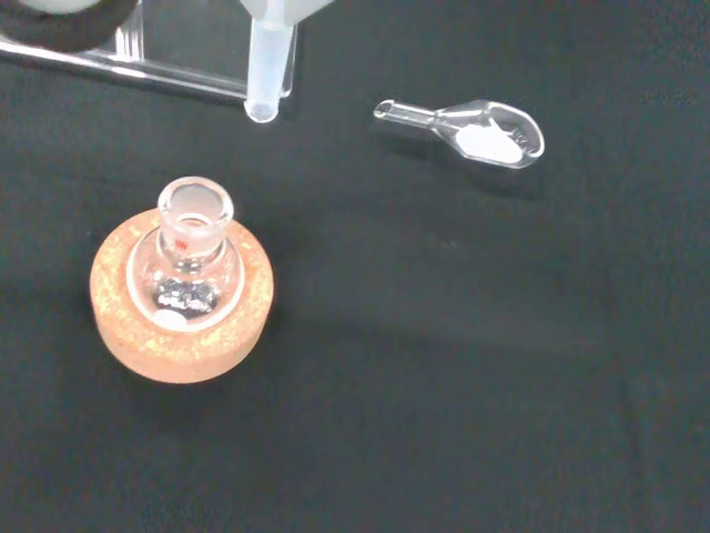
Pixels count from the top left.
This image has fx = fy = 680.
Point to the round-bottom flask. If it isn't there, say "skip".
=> (x=186, y=260)
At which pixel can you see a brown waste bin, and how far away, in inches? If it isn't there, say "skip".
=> skip
